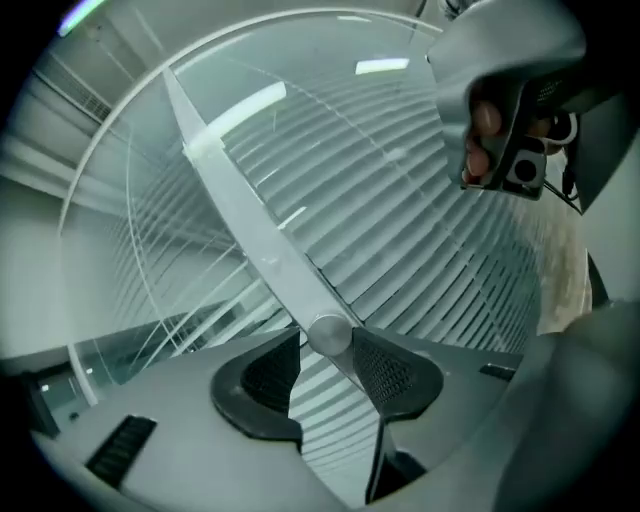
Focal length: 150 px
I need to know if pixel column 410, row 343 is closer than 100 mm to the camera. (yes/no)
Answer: yes
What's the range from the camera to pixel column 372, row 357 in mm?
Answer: 77 mm
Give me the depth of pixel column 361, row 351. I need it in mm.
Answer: 90 mm
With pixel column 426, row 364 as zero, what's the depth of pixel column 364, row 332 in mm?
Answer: 44 mm
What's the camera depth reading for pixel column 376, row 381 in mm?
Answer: 72 mm
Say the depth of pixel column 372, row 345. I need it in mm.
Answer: 78 mm
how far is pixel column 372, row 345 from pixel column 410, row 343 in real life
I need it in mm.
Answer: 22 mm
